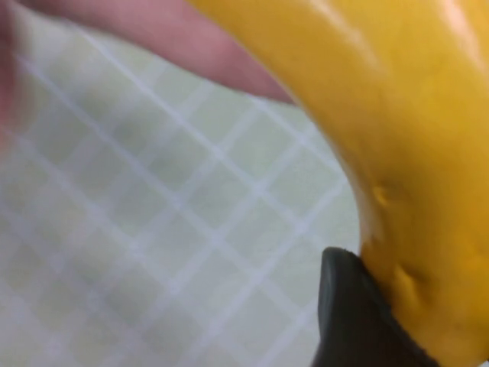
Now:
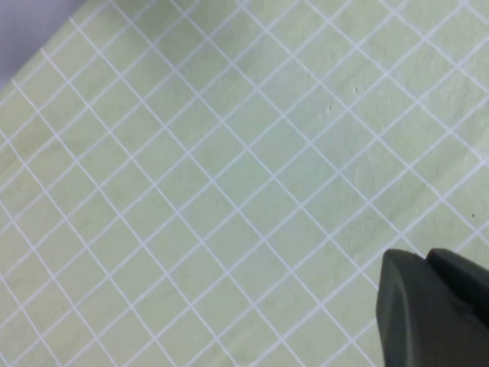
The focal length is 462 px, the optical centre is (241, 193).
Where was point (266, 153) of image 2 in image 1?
out of view
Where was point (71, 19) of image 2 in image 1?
out of view
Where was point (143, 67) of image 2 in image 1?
out of view
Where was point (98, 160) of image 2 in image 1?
out of view
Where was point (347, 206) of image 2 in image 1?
out of view
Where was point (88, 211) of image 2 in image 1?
out of view
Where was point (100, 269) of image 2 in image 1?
out of view
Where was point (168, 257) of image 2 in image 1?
out of view
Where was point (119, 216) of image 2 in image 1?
out of view
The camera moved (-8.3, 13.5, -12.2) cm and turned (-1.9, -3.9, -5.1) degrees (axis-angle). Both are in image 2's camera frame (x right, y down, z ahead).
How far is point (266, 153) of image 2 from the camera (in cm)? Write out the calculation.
Same point in image 1: out of view, so can't triangulate
Depth ≈ 41.2 cm
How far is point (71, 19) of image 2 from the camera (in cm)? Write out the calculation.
Same point in image 1: out of view, so can't triangulate
Depth ≈ 48.8 cm
